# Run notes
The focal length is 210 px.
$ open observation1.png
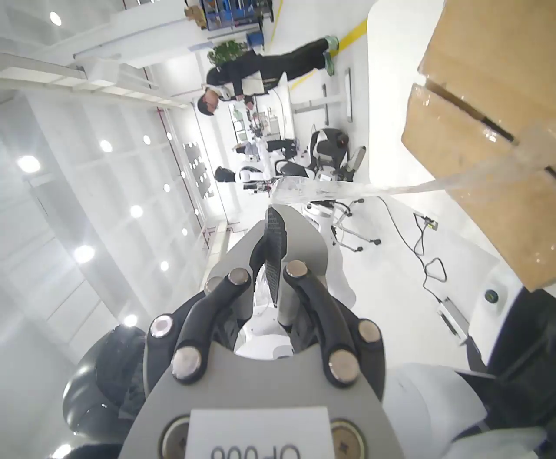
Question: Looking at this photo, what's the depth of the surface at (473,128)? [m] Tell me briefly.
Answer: Estimated at 0.23 m.

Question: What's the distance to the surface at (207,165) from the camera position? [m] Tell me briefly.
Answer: 7.43 m.

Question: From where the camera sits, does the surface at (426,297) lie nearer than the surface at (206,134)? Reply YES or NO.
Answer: YES

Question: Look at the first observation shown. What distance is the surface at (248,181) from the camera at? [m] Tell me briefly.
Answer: Around 2.36 m.

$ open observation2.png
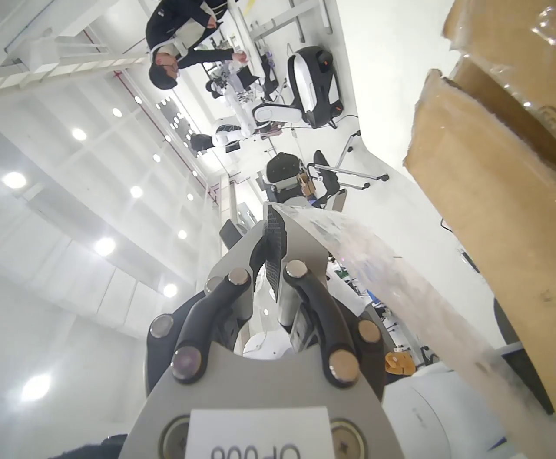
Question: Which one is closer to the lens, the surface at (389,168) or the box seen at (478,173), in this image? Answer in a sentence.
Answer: The box seen at (478,173) is in front.

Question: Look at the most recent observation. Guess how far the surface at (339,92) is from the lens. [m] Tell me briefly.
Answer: 1.87 m.

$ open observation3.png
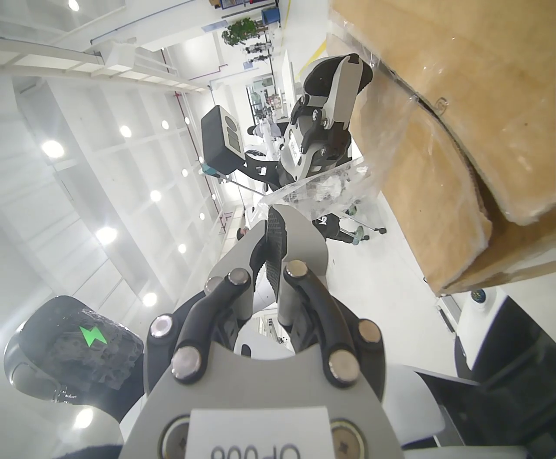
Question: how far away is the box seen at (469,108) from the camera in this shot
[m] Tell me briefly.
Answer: Close to 0.09 m.

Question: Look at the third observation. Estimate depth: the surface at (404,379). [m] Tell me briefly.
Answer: About 0.46 m from the camera.

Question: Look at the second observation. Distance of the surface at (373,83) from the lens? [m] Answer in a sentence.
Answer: That's 0.42 m.

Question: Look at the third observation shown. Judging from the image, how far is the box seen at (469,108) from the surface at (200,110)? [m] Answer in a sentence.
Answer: My estimate is 8.51 m.

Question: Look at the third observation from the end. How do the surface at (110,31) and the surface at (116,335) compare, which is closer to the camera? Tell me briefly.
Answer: The surface at (116,335).

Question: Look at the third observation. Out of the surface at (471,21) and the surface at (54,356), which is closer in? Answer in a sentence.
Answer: The surface at (471,21) is in front.

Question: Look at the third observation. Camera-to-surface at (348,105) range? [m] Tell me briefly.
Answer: Roughly 0.17 m.

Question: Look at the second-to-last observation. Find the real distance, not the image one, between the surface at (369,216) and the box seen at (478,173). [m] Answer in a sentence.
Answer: It's about 2.70 m.

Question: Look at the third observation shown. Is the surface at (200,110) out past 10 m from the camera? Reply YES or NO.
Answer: NO

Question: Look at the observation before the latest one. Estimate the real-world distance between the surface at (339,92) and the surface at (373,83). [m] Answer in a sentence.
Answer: My estimate is 1.75 m.

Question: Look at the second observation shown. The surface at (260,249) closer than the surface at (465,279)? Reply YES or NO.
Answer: YES

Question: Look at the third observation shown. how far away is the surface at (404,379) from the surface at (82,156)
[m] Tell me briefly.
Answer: Around 6.15 m.

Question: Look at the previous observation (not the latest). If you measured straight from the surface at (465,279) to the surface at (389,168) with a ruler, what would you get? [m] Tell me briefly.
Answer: 0.97 m

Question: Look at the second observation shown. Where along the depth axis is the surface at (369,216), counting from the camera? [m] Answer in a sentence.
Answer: I'd estimate 2.55 m.

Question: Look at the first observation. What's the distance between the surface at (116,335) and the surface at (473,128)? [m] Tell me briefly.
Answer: Just about 0.63 m.

